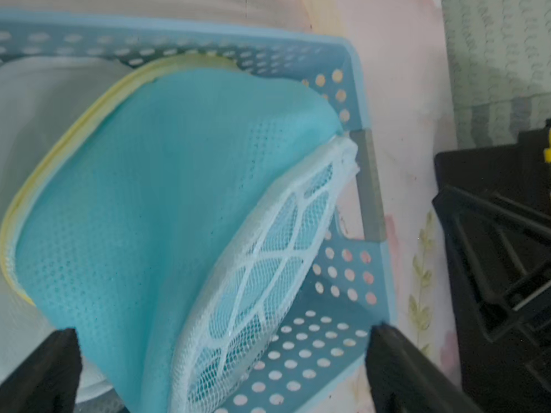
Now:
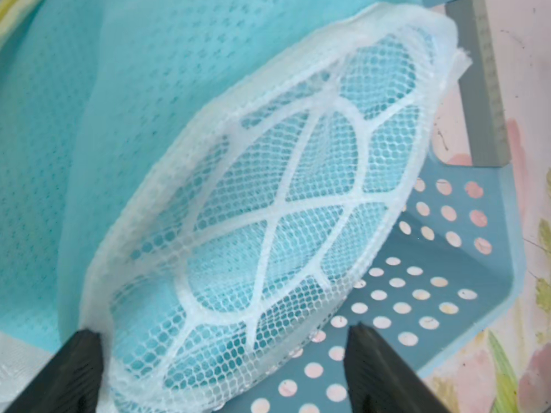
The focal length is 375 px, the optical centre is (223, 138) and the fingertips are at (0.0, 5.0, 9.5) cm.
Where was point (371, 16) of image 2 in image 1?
[335, 142]
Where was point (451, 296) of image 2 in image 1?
[351, 335]
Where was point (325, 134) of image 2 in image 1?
[285, 206]
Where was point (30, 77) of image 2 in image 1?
[117, 147]
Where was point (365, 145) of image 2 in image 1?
[300, 215]
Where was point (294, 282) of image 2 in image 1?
[249, 316]
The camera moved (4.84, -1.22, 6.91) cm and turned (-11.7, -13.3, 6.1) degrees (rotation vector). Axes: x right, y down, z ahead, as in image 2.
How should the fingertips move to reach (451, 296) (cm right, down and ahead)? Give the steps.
In image 1: (351, 335)
Lens distortion: small, but non-square pixels can throw off triangulation
Depth: about 19.8 cm
Right of the camera: about 12.1 cm
Down from the camera: about 7.8 cm
Offset = (right, down, depth) - fingertips = (12.1, 7.8, 19.8) - (0.0, 5.0, 9.5) = (12.1, 2.8, 10.3) cm
Between the fingers? no
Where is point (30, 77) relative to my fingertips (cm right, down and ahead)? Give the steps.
In image 1: (117, 147)
Lens distortion: small
Without the rotation = (117, 147) rotated by (11.7, 13.3, -6.1) degrees = (204, 77)
Parallax in x = 204 - 30 = 174 px
Pixels from centre = 204 - 223 = -19 px
Depth = (focal length * move right - pixels from centre * move ahead) / parallax = (375 * 4.84 - (-19) * 6.91) / 174 = (1815 - (-131.29)) / 174 = 1946.29 / 174 = 11.2 cm
Right of the camera = (x - centre x) * depth / focal length = (30 - 223) * 11.2 / 375 = -5.8 cm
Down from the camera = (y - centre y) * depth / focal length = (77 - 138) * 11.2 / 375 = -1.8 cm
Offset = (right, down, depth) - fingertips = (-5.8, -1.8, 11.2) - (0.0, 5.0, 9.5) = (-5.8, -6.8, 1.7) cm
Between the fingers? no
